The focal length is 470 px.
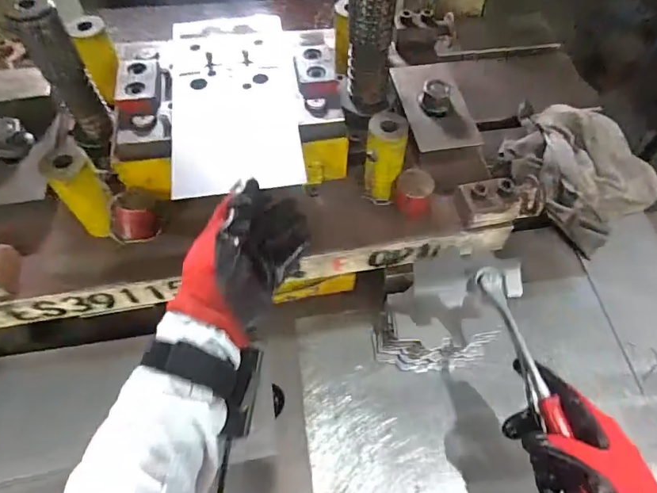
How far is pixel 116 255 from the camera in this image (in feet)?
1.662

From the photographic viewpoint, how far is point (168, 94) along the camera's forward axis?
1.623 feet

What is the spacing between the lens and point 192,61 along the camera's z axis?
0.521m

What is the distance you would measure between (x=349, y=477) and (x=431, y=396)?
0.128 m

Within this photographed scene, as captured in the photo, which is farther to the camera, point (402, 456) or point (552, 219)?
point (552, 219)

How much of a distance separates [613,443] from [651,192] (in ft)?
1.562

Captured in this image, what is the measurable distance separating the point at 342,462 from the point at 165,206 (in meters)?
0.336

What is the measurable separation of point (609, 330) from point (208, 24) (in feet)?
2.038

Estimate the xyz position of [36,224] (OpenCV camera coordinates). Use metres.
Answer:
(-0.298, -0.022, 0.504)

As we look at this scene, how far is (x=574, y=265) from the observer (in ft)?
2.097

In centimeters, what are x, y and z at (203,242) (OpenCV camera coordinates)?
(-9.7, -0.3, 37.5)

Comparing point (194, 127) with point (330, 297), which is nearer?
point (194, 127)

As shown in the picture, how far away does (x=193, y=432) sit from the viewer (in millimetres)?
309

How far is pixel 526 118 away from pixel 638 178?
0.199 metres

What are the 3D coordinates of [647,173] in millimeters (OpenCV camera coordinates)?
(493, -112, 681)

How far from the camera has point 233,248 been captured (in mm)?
362

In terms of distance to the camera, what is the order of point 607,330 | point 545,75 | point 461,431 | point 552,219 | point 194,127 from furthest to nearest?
point 545,75 → point 552,219 → point 607,330 → point 461,431 → point 194,127

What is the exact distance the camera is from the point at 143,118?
475 mm

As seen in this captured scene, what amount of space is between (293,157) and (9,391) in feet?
1.173

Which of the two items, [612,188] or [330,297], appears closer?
[330,297]

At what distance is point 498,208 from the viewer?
480 mm

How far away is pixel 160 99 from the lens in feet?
1.608

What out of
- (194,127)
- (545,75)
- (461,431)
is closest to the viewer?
(194,127)
